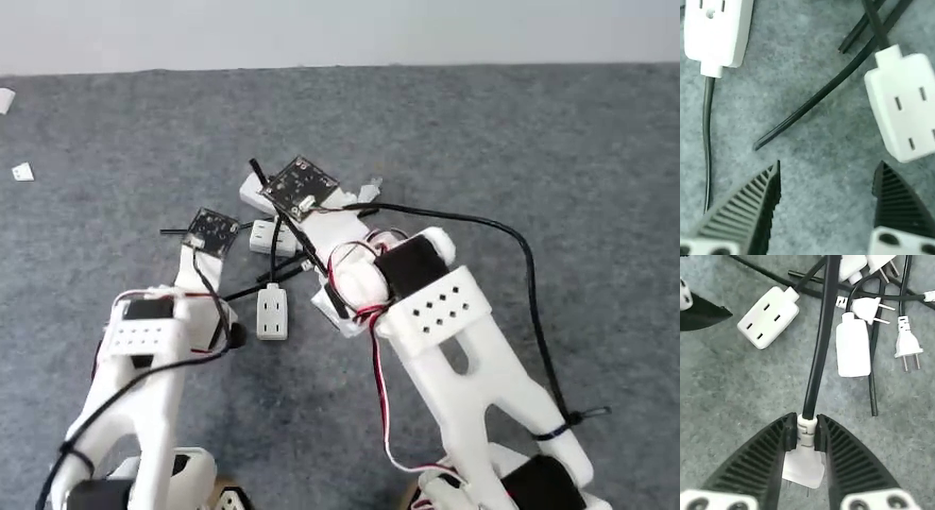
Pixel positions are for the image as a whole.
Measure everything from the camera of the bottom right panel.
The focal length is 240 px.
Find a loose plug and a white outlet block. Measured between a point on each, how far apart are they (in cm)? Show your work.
Loose plug: at (908, 347), depth ≈ 23.1 cm
White outlet block: at (767, 318), depth ≈ 20.6 cm
Offset across the image ≈ 13.1 cm
Depth offset = 23.1 − 20.6 = 2.5 cm
Total distance = √(offset across the image² + depth offset²) = √(13.1² + 2.5²) = 13.3 cm
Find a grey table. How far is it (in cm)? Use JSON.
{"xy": [712, 393], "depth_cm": 23.4}
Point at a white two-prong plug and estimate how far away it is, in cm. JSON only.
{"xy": [802, 464], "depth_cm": 13.2}
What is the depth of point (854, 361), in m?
0.21
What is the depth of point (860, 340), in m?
0.21
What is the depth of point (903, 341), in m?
0.23
